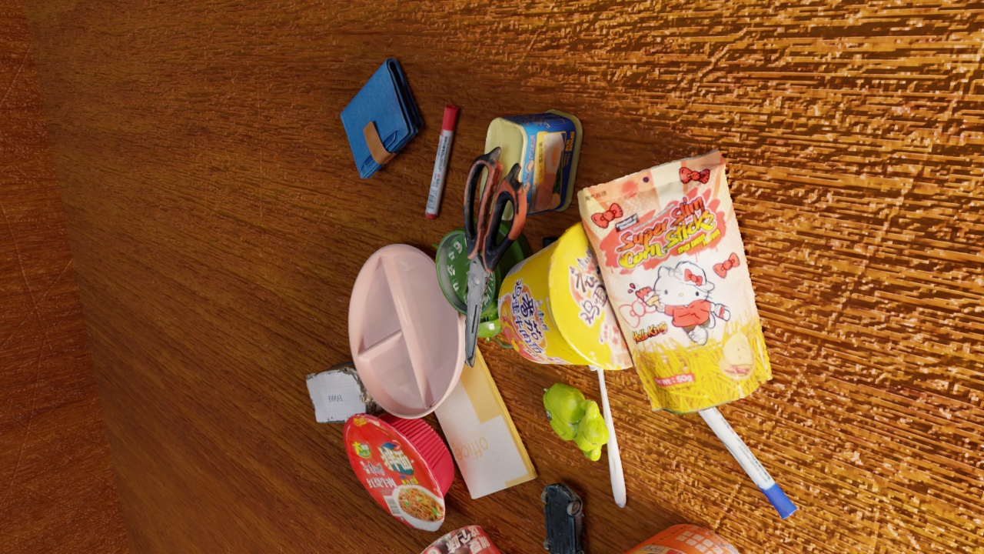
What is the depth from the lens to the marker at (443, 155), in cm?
85.1
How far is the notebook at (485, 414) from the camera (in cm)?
92.2
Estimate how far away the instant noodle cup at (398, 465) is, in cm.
98.7
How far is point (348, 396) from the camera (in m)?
1.063
